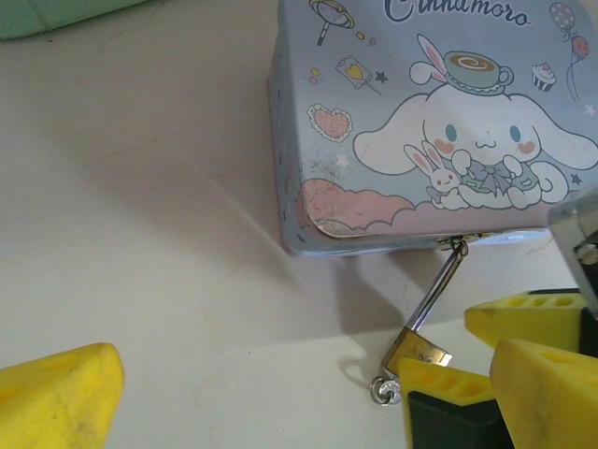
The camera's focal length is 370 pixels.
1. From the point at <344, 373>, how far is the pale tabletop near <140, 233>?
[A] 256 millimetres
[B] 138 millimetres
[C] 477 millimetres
[B] 138 millimetres
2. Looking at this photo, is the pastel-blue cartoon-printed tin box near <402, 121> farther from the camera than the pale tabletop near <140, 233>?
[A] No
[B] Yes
[A] No
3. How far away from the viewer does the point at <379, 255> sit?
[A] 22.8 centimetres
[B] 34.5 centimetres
[A] 22.8 centimetres
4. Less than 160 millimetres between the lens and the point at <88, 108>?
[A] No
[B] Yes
[A] No
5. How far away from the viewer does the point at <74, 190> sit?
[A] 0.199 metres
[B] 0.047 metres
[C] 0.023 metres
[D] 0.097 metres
[A] 0.199 metres
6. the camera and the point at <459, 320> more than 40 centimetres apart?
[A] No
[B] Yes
[A] No
